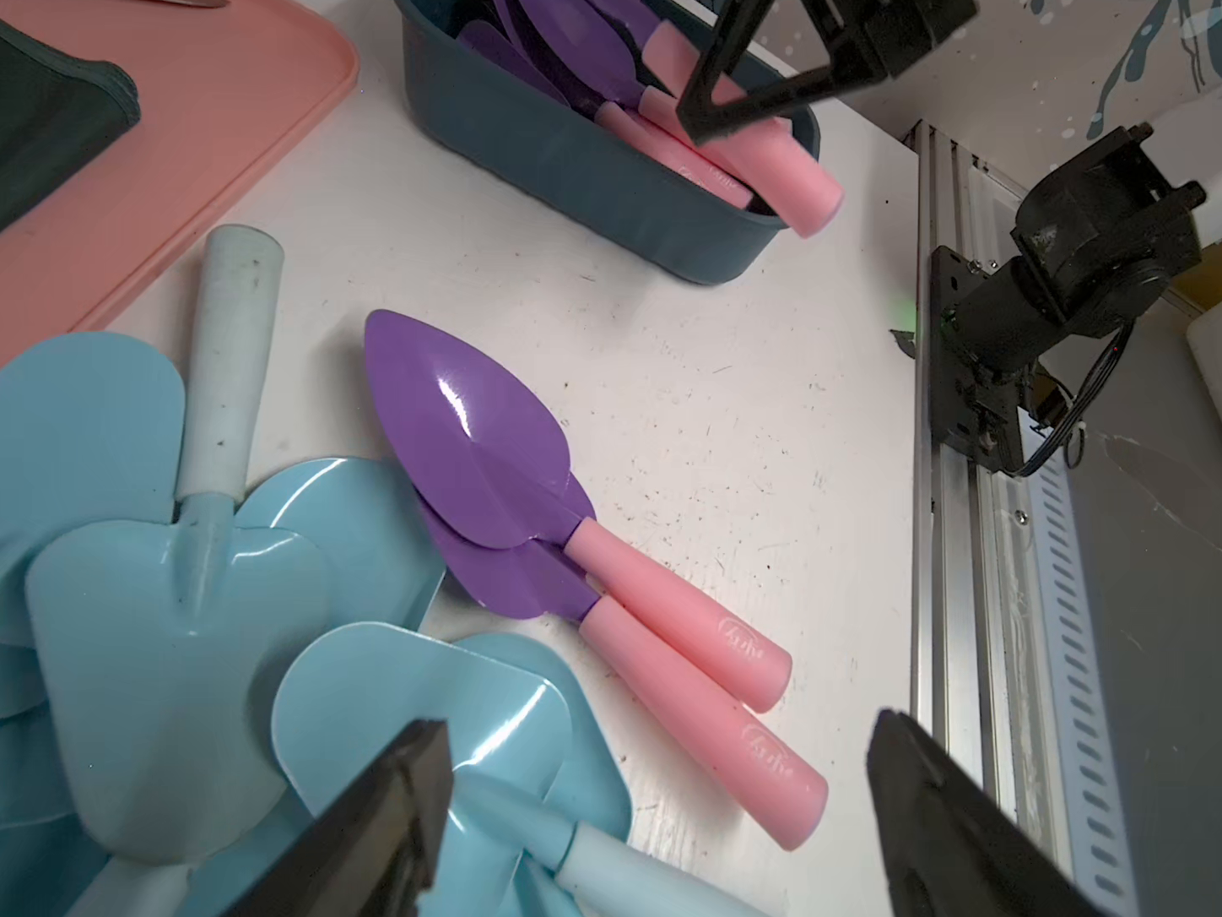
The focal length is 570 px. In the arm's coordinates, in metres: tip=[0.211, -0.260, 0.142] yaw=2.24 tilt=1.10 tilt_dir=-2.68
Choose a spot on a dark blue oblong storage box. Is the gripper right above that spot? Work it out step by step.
Dark blue oblong storage box: at (478, 109)
Spot straight below the gripper: (526, 781)
Offset right in the picture ≈ -0.066 m
Offset up in the picture ≈ 0.270 m
Picture right, in the arm's axes = (cos(yaw), sin(yaw)) = (cos(2.24), sin(2.24)) = (-0.620, 0.784)
Picture up, in the arm's axes = (-sin(yaw), cos(yaw)) = (-0.784, -0.620)
Move = offset right × picture right + offset up × picture up = -0.066 × (-0.620, 0.784) + 0.270 × (-0.784, -0.620) = (-0.171, -0.219) m
Target = tip + move = (0.211, -0.260) + (-0.171, -0.219) = (0.040, -0.479) m
Distance to move = √((-0.171)² + (-0.219)²) = 0.278 m
Lined up (within 0.02 m)? 0.278 ≥ 0.02, so no
